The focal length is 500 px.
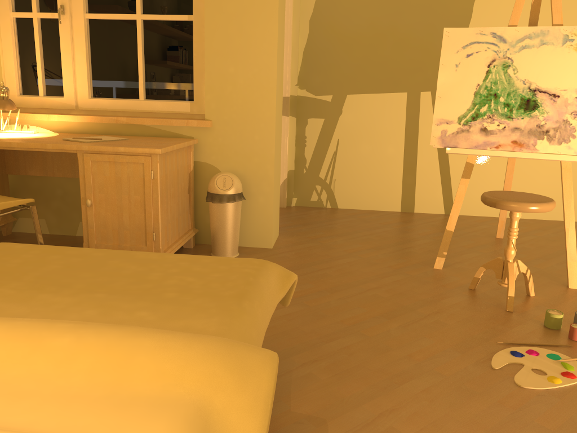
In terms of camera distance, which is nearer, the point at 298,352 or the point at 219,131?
the point at 298,352

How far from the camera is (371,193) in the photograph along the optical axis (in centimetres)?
464

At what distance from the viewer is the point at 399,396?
5.72 feet

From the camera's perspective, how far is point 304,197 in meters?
4.72

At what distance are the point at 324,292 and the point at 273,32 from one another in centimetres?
162

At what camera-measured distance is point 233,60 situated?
3.14m

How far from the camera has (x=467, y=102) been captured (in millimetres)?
2959

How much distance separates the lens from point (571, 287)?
9.30 feet

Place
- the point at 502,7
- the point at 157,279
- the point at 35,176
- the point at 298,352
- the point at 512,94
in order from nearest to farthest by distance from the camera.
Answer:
the point at 157,279 → the point at 298,352 → the point at 512,94 → the point at 35,176 → the point at 502,7

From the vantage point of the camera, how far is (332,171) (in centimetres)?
463

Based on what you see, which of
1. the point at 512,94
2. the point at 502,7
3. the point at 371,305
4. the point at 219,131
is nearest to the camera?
the point at 371,305

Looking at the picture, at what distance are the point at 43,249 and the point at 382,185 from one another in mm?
3308

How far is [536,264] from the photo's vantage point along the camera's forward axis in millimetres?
3236

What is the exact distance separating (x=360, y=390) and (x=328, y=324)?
53 centimetres

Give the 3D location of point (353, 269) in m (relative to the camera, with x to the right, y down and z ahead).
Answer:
(0.39, 0.32, 3.02)

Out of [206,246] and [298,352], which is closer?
[298,352]

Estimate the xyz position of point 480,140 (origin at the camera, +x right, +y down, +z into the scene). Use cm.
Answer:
(113, -45, 293)

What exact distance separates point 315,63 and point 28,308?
3.60 m

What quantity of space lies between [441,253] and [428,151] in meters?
1.66

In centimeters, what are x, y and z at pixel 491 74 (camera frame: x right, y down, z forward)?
(118, -83, 292)

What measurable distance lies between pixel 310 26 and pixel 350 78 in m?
0.56

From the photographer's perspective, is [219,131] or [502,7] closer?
[219,131]

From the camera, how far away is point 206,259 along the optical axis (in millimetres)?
1793
